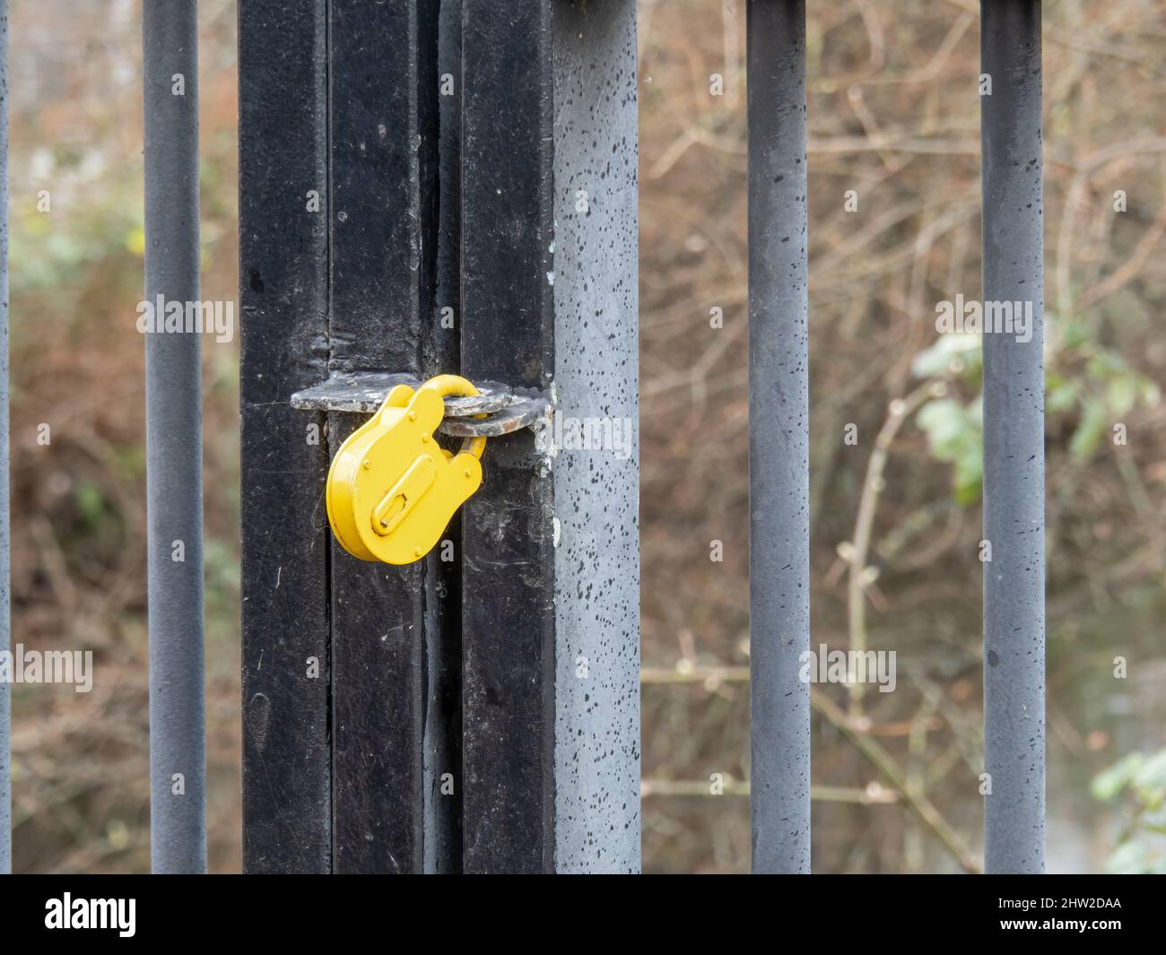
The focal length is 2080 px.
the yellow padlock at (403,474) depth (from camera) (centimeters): 104.9
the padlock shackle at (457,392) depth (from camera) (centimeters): 107.5
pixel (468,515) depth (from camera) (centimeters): 109.6
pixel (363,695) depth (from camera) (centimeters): 110.5
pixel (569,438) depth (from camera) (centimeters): 110.4
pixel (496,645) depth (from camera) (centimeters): 108.9
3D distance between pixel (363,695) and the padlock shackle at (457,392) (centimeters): 17.1
